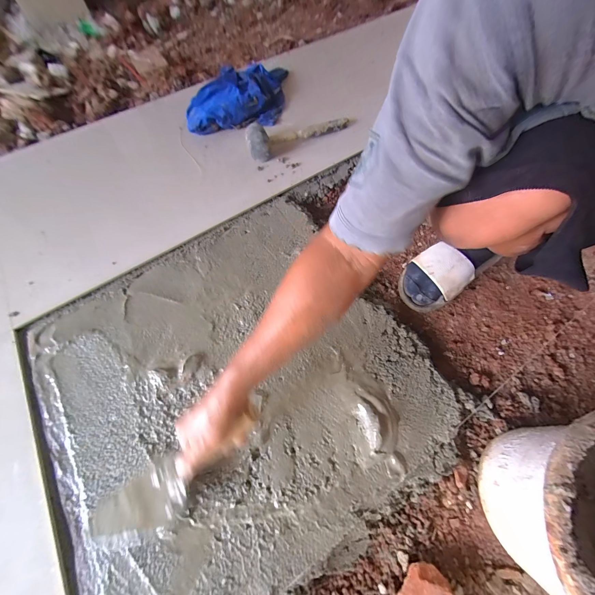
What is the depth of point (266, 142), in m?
0.665
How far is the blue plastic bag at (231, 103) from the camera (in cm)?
79.2
